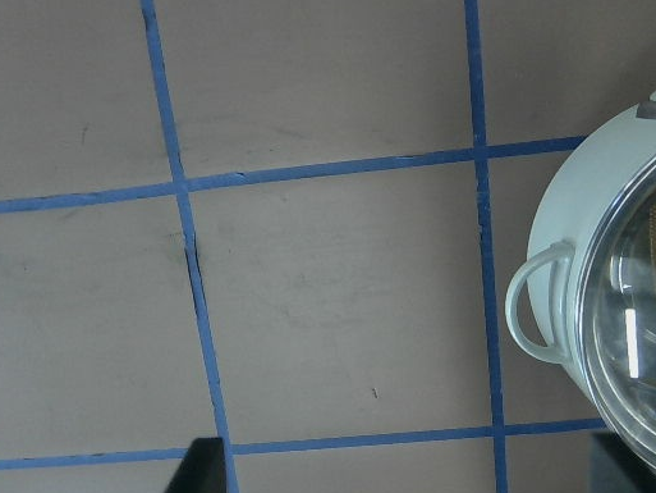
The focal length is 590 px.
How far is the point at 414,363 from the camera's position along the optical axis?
499mm

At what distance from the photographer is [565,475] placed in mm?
510

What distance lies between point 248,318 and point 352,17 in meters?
0.256

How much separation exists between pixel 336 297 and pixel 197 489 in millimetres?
369

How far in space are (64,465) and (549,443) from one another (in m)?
0.437

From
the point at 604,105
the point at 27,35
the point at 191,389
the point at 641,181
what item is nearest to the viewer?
the point at 641,181

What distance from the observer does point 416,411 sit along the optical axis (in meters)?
0.510

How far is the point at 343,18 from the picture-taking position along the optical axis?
1.439 ft

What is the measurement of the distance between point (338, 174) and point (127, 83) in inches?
7.06

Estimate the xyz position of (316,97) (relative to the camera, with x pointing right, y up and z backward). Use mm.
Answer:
(-9, 115, -455)

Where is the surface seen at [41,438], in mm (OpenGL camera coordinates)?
(-260, -175, -555)

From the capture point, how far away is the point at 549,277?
364 mm

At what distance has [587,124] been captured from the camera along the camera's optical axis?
1.436ft

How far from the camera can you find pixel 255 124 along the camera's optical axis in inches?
18.30

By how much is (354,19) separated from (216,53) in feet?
0.356

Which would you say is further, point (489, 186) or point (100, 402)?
point (100, 402)

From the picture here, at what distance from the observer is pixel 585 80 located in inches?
16.94

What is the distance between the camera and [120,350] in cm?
52.5

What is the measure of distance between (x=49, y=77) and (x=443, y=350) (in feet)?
1.263

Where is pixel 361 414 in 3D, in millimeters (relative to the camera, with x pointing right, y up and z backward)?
(29, -145, -516)

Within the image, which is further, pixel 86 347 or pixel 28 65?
pixel 86 347

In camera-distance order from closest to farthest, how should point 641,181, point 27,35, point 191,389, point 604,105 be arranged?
point 641,181 < point 604,105 < point 27,35 < point 191,389

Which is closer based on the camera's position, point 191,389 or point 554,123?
point 554,123
